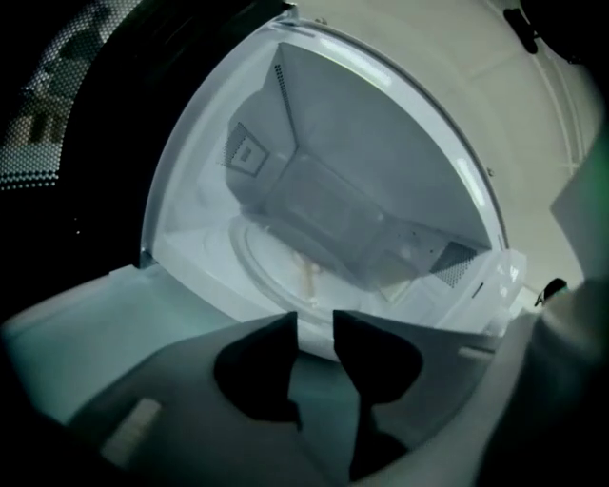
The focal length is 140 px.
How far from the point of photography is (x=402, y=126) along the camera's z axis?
0.277ft

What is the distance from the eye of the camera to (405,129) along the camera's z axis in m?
0.085

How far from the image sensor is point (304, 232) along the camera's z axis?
0.375 metres

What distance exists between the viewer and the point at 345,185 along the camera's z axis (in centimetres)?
33.0

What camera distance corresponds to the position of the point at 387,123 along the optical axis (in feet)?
0.300

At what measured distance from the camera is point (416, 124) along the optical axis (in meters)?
0.075

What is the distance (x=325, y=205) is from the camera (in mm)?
354

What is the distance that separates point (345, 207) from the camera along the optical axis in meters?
0.349

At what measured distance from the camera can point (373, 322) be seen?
0.207 ft

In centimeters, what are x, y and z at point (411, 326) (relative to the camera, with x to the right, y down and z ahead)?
(4.4, 3.7, 5.0)
